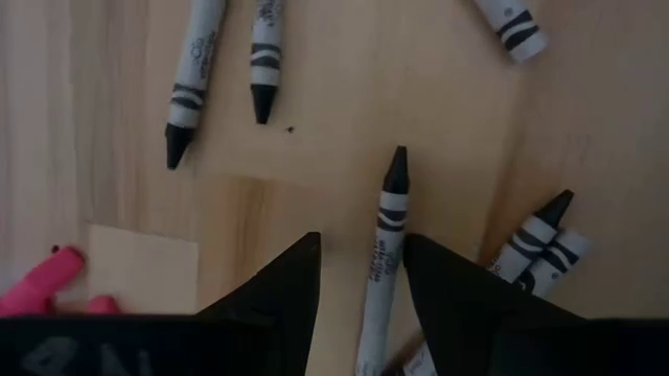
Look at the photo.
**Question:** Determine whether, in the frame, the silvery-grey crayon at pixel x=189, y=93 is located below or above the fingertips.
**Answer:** above

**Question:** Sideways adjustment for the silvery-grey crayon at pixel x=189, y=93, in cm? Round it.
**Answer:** left 5 cm

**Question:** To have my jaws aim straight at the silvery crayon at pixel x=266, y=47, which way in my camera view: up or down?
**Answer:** up

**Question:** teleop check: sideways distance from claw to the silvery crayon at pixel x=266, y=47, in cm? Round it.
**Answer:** left 3 cm

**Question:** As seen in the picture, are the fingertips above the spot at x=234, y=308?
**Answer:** yes

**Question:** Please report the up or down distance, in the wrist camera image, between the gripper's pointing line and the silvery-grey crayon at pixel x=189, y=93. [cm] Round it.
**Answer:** up 5 cm

